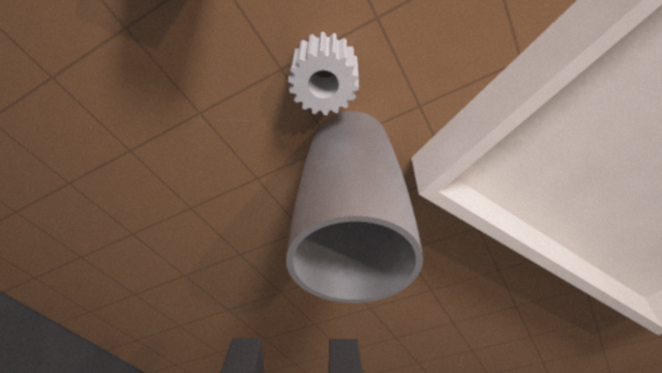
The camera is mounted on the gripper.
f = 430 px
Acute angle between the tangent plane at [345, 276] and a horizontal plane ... 88°
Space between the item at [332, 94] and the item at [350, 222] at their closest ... 1 centimetre
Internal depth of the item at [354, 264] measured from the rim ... 7 centimetres
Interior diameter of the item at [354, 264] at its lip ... 5 centimetres
